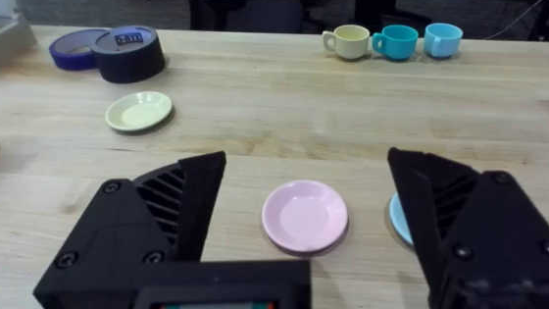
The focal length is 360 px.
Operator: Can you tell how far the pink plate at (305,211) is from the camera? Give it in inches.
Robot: approximately 13.4 inches
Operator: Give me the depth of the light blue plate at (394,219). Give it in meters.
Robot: approximately 0.328 meters
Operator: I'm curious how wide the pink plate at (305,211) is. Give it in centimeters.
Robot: approximately 7.8 centimeters
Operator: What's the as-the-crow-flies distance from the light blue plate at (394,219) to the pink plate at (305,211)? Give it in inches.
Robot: approximately 3.2 inches
